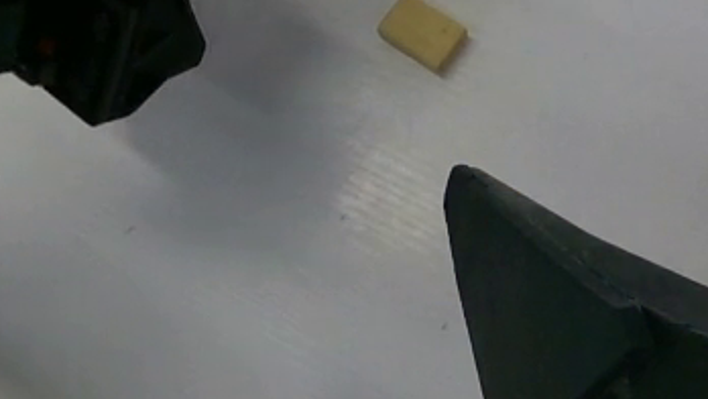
<question>What is the true length of the small beige block at <424, 33>, not its size in pixels, in cm?</question>
<answer>3.2cm</answer>
<question>How much is the width of the small beige block at <424, 33>, in cm?</question>
<answer>2.2cm</answer>
